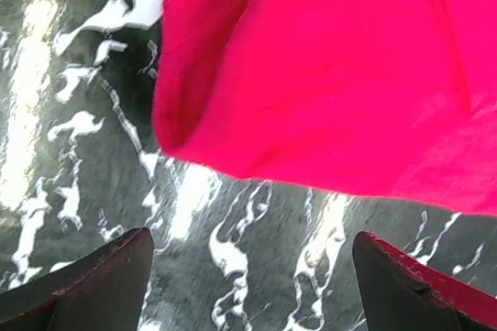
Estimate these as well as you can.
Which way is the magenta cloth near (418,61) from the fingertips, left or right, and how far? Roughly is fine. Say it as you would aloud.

eight centimetres right

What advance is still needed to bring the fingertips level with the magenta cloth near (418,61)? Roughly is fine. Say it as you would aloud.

ten centimetres

